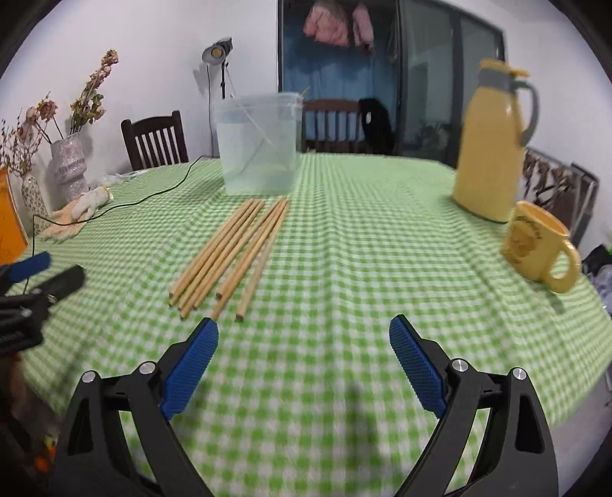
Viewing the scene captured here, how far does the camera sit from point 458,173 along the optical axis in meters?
0.381

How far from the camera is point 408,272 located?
226 mm

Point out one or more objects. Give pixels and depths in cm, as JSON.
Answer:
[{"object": "yellow thermos jug", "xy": [493, 148], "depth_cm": 28.0}]

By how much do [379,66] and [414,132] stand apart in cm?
133.4

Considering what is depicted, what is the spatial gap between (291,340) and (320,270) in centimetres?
8.4

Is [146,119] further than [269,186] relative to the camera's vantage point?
Yes

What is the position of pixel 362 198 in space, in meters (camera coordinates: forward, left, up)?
(0.389, -0.100, 0.092)

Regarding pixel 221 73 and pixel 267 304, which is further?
pixel 221 73

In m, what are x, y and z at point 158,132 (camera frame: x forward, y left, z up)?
(0.862, 0.695, 0.575)

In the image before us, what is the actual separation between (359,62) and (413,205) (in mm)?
3123

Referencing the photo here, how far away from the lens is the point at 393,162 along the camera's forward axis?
2.139ft

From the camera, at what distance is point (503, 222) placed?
33.7 centimetres

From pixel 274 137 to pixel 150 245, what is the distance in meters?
0.252

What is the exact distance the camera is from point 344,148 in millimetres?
2766

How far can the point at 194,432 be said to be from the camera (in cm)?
9.9

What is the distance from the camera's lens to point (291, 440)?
0.101 meters

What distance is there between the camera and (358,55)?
2.201 m

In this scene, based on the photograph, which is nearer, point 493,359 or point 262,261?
point 493,359
